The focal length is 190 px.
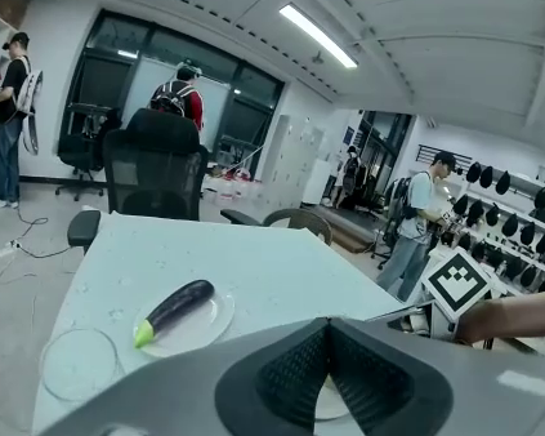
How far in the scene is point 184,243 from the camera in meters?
0.508

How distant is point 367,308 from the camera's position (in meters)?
0.399

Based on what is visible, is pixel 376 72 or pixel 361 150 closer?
pixel 376 72

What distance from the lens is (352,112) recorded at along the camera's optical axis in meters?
4.351

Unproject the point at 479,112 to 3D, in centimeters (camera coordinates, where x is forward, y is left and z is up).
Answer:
(162.9, -290.8, 166.6)

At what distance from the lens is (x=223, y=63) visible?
306.9 centimetres

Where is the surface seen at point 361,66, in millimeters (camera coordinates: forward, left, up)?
(2405, -1239, 2426)

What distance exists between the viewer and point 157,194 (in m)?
0.912

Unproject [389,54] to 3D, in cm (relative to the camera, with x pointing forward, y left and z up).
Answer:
(183.0, -138.6, 222.2)

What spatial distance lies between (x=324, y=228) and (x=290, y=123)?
2.572 meters

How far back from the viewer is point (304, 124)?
348.4 cm

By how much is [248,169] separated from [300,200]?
1.292 metres

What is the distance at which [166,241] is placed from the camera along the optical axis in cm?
48.5

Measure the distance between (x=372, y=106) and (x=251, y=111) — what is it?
239.2 centimetres

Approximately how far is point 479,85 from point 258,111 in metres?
3.741

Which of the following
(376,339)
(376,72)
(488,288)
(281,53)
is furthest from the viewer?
(281,53)

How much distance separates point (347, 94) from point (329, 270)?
4466mm

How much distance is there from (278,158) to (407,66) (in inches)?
100.21

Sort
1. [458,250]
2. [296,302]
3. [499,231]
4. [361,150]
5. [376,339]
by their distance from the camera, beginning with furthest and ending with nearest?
[361,150] > [499,231] > [296,302] > [458,250] > [376,339]

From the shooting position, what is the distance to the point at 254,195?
381.7cm

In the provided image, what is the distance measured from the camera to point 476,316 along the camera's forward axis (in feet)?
0.401

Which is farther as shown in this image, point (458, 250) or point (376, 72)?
point (376, 72)

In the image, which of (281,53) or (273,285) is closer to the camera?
(273,285)
